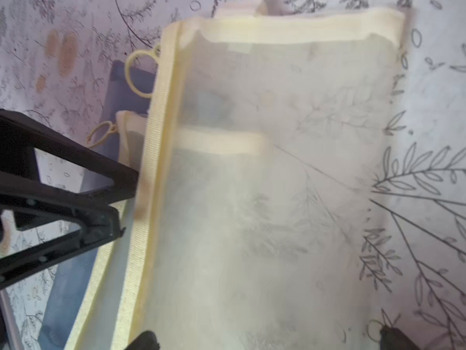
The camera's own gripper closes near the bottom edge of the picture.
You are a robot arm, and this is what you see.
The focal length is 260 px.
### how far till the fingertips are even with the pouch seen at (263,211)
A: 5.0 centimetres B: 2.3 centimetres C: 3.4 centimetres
A

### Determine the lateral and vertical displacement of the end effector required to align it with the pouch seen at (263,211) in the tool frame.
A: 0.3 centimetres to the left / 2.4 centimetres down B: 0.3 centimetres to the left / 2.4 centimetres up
B

